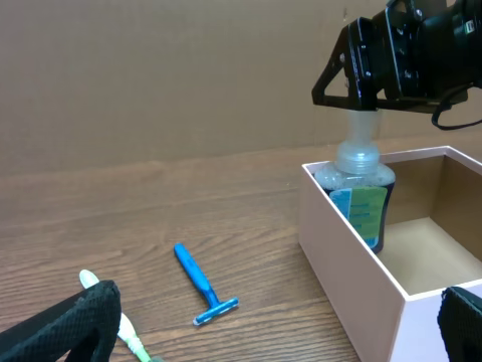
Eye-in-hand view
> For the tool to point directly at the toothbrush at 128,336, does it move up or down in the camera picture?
Down.
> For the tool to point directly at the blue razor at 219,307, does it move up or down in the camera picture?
Down.
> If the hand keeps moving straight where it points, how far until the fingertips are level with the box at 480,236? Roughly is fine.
23 centimeters.
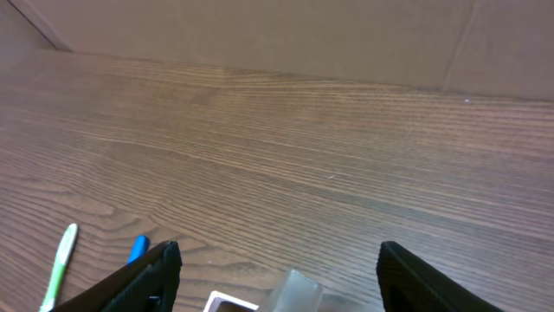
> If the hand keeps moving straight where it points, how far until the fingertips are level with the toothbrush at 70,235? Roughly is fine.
17 centimeters.
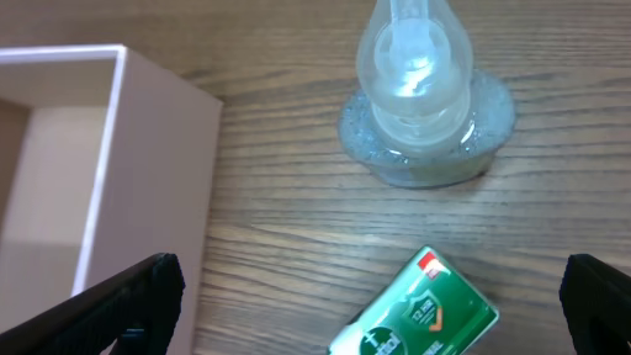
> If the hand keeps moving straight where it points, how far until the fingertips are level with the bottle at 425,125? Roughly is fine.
7 centimeters.
